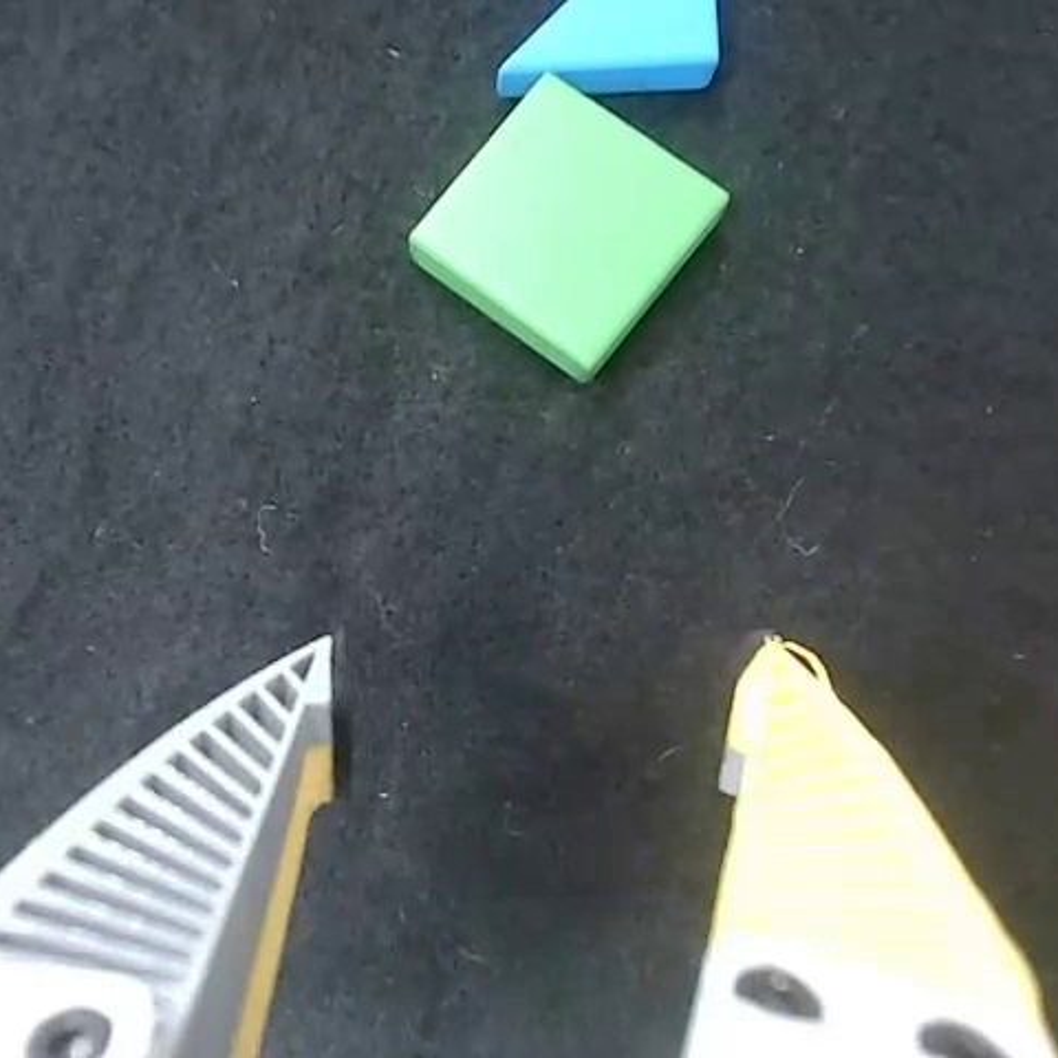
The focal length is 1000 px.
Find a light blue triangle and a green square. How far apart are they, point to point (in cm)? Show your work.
Light blue triangle: at (618, 51), depth: about 16.1 cm
Green square: at (569, 219), depth: about 15.4 cm
Difference in the image plane: about 3.0 cm
Depth difference = 16.1 - 15.4 = 0.7 cm
Distance = sqrt(difference in the image plane^2 + depth difference^2) = sqrt(3.0^2 + 0.7^2) = 3.1 cm
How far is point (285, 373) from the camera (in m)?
0.162
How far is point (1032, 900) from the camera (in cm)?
13.9
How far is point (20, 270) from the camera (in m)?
0.170
